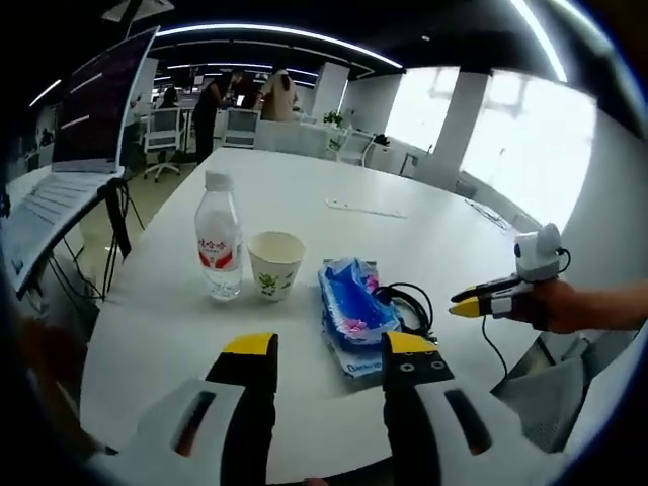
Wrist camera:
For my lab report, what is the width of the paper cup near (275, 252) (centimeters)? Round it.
I'd estimate 6 cm.
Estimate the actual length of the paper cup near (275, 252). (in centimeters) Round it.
Estimated 10 cm.
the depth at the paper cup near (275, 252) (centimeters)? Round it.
About 29 cm from the camera.
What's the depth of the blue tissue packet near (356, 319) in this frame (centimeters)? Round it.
The camera is 26 cm from the blue tissue packet near (356, 319).
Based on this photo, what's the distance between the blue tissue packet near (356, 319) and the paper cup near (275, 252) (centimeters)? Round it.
The distance is about 14 cm.
